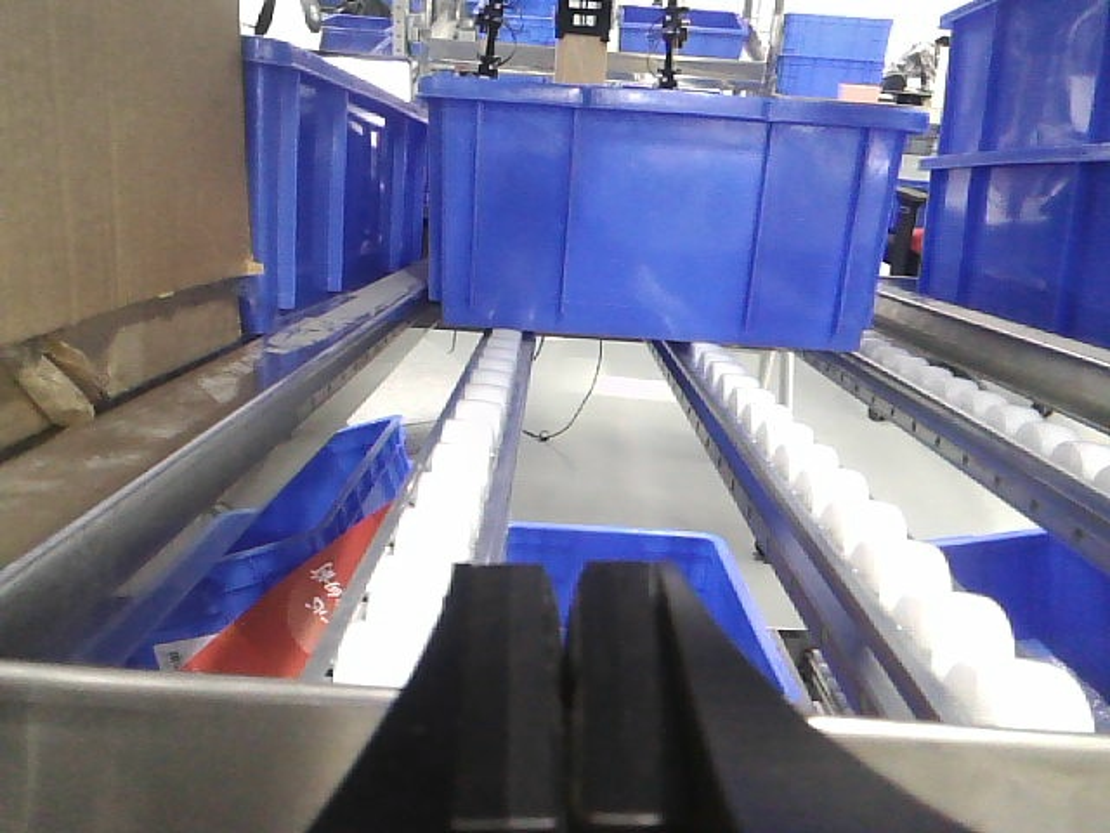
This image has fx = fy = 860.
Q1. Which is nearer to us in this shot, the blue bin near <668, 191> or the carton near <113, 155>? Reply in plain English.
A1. Between the blue bin near <668, 191> and the carton near <113, 155>, the one closer to the camera is the carton.

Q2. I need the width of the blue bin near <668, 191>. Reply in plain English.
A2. The blue bin near <668, 191> is roughly 18.5 cm across.

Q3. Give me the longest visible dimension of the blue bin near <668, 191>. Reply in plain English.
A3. Measured end to end, the blue bin near <668, 191> is approximately 33.9 cm.

